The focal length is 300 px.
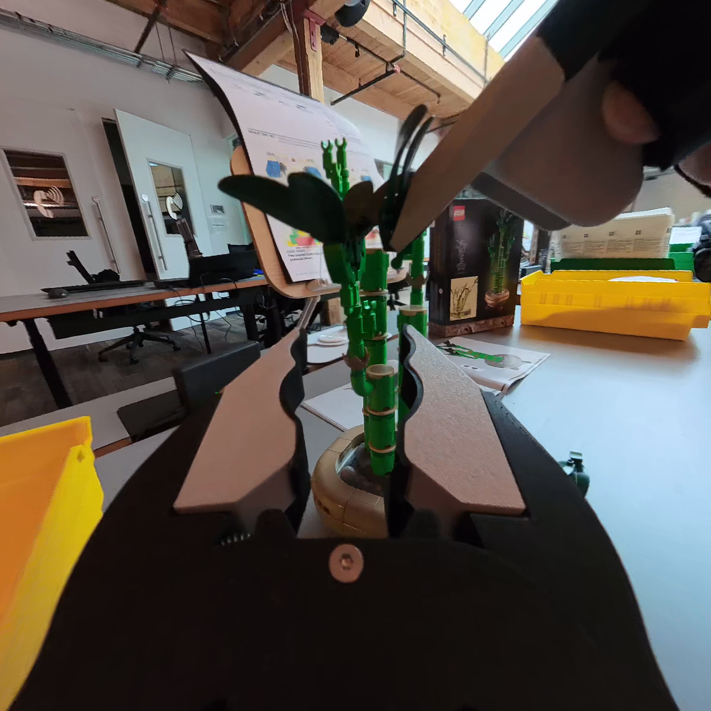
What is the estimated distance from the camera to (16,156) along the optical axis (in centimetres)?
290.0

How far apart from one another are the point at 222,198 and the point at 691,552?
5.172 metres

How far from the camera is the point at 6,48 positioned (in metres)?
2.713

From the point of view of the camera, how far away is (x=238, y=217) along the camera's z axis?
4484 millimetres

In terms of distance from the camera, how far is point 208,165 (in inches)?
159.50

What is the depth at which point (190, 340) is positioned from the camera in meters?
3.424

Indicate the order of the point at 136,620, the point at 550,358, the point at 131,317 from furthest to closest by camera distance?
the point at 131,317 → the point at 550,358 → the point at 136,620

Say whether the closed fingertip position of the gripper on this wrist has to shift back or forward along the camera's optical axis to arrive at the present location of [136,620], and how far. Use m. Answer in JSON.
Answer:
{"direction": "back", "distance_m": 0.109}

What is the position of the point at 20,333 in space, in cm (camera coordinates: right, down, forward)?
(-350.4, -23.4, 311.7)

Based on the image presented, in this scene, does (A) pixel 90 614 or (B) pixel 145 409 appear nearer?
(A) pixel 90 614

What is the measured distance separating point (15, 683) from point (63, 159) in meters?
4.738

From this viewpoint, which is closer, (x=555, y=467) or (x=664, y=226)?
(x=555, y=467)

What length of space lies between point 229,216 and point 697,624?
517.2 cm

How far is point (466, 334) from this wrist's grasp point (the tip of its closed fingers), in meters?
0.545

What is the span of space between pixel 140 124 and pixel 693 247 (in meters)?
4.821

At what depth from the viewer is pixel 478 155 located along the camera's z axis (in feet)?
0.296

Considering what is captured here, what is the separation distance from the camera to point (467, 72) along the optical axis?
473.7cm

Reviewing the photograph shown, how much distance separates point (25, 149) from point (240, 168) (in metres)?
4.326

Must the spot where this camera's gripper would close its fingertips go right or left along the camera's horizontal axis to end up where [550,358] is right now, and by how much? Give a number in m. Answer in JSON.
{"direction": "right", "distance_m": 0.321}

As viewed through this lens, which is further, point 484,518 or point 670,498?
point 670,498

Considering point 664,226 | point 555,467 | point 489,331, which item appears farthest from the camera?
point 664,226

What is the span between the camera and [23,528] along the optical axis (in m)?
0.167

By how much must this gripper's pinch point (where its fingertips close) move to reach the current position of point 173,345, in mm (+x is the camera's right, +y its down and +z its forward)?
(-1866, -86, 2906)

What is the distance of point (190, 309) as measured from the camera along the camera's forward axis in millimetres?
1506

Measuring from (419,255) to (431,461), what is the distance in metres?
0.131

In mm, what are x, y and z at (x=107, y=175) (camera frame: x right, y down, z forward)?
(-2797, -2031, 3370)

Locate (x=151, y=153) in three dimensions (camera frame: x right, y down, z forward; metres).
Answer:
(-2.392, -2.375, 3.501)
